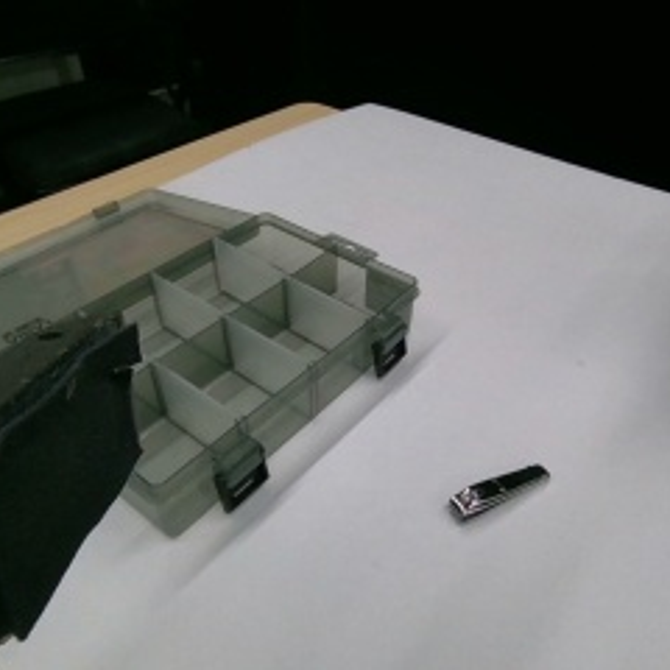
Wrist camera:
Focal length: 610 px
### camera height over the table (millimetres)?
251 millimetres

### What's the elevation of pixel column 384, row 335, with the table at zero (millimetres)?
30 millimetres

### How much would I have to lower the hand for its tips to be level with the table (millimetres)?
178 millimetres

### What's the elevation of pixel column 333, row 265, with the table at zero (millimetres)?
28 millimetres

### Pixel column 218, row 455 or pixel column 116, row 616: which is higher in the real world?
Pixel column 218, row 455

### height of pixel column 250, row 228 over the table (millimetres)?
34 millimetres

